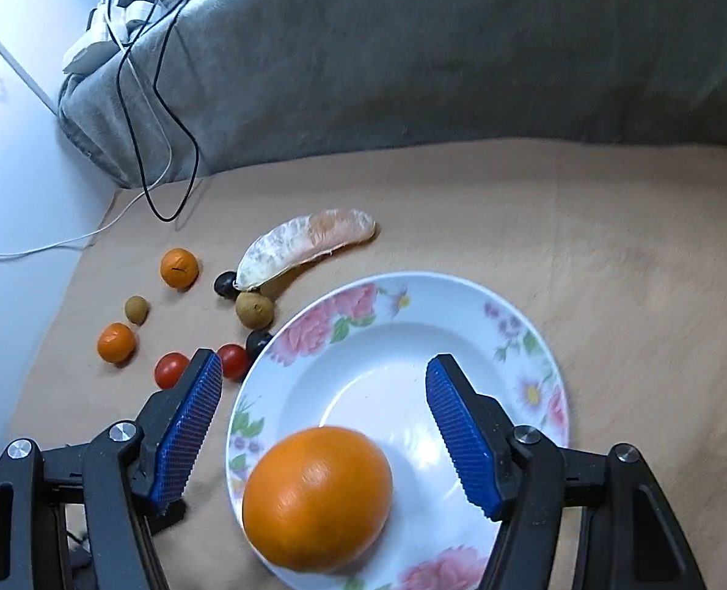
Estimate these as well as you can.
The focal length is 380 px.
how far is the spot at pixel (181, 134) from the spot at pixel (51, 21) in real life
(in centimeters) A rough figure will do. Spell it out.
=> Thirty-four centimetres
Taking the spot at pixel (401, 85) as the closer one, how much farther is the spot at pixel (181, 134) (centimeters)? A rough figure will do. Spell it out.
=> Eleven centimetres
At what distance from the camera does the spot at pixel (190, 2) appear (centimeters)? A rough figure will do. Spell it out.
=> Twenty-two centimetres
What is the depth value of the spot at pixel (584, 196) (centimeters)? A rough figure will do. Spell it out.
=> Twenty-two centimetres
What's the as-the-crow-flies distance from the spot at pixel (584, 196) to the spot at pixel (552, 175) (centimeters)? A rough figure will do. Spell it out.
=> Three centimetres
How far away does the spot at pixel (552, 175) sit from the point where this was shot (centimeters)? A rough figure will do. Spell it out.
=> Twenty-four centimetres
